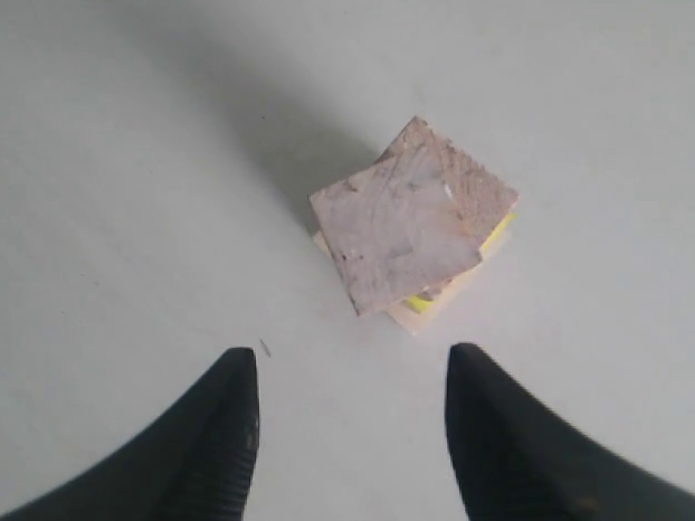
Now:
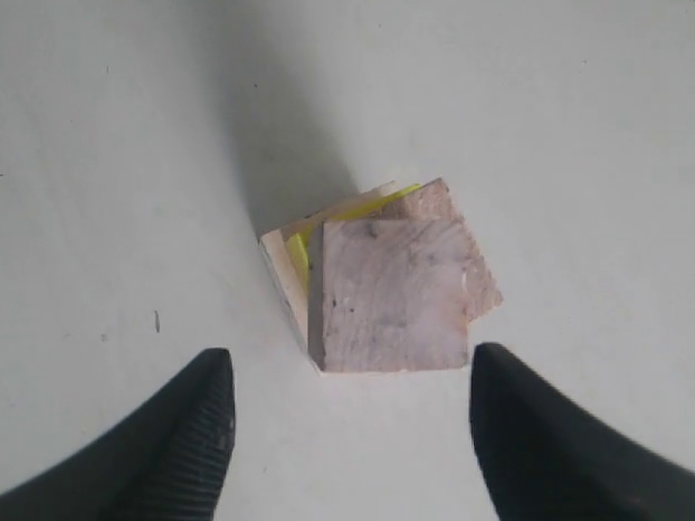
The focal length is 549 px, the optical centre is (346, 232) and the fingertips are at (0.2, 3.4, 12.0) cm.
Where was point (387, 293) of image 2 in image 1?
[385, 231]
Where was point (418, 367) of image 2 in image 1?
[437, 279]
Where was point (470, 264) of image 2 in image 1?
[468, 176]
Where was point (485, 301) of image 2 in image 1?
[501, 203]
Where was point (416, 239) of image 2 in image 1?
[391, 176]
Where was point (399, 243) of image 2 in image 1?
[378, 185]
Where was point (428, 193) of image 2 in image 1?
[410, 134]
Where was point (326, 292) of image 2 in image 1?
[334, 251]
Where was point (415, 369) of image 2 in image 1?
[435, 282]
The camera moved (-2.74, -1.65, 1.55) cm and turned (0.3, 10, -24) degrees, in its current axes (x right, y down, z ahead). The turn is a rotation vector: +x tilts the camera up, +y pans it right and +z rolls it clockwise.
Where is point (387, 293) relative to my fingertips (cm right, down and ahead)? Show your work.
Same point in image 1: (385, 231)
Lens distortion: small
Without the rotation = (385, 231) rotated by (-0.3, -10, 24) degrees = (288, 230)
Shift in x = 288 − 387 = -99 px
Pixels from centre = 288 − 346 = -58 px
Depth = (focal length × move right − pixels from centre × move ahead) ÷ shift = (549 × (-2.74) − (-58) × 1.55) ÷ (-99) = (-1504.26 − (-89.9)) ÷ (-99) = -1414.36 ÷ (-99) = 14.3 cm
Right of the camera = (x − centre x) × depth ÷ focal length = (387 − 346) × 14.3 ÷ 549 = 1.1 cm
Down from the camera = (y − centre y) × depth ÷ focal length = (293 − 232) × 14.3 ÷ 549 = 1.6 cm
Offset = (right, down, depth) − fingertips = (1.1, 1.6, 14.3) − (0.2, 3.4, 12.0) = (0.9, -1.8, 2.3) cm
Is that point where the fingertips would close? no
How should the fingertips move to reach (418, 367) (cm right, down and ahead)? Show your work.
Same point in image 1: (437, 279)
Lens distortion: small
Without the rotation = (437, 279) rotated by (-0.3, -10, 24) degrees = (316, 294)
Shift in x = 316 − 418 = -102 px
Pixels from centre = 316 − 346 = -30 px
Depth = (focal length × move right − pixels from centre × move ahead) ÷ shift = (549 × (-2.74) − (-30) × 1.55) ÷ (-102) = (-1504.26 − (-46.5)) ÷ (-102) = -1457.76 ÷ (-102) = 14.3 cm
Right of the camera = (x − centre x) × depth ÷ focal length = (418 − 346) × 14.3 ÷ 549 = 1.9 cm
Down from the camera = (y − centre y) × depth ÷ focal length = (367 − 232) × 14.3 ÷ 549 = 3.5 cm
Offset = (right, down, depth) − fingertips = (1.9, 3.5, 14.3) − (0.2, 3.4, 12.0) = (1.7, 0.1, 2.3) cm
Is that point where the fingertips would close? no
